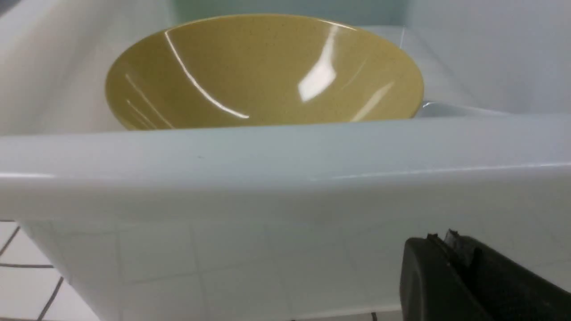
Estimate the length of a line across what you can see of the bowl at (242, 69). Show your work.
Physical size: about 22.0 cm
Opposite edges: (107, 75), (415, 64)
Size in the image = sqrt((415 - 107)^2 + (75 - 64)^2) = 308 px
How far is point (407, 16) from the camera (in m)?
0.588
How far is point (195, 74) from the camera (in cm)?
35.5
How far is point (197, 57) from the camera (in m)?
0.361
